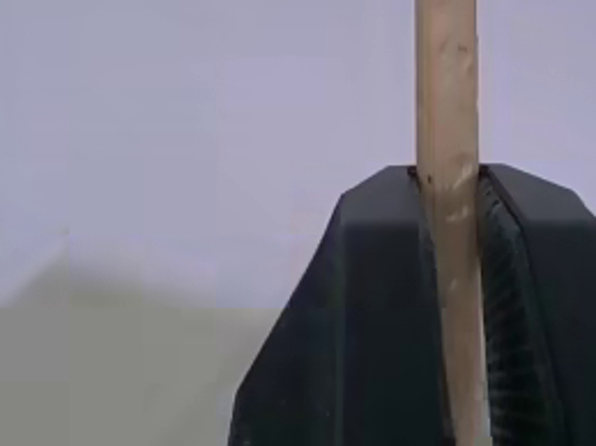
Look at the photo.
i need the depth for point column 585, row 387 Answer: 6.4 centimetres
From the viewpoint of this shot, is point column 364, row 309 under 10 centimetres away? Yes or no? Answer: yes
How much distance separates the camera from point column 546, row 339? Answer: 6.7 centimetres
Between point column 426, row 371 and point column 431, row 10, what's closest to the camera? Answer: point column 426, row 371
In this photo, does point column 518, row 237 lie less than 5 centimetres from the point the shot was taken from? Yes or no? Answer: no
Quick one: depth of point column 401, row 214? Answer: 7.9 centimetres
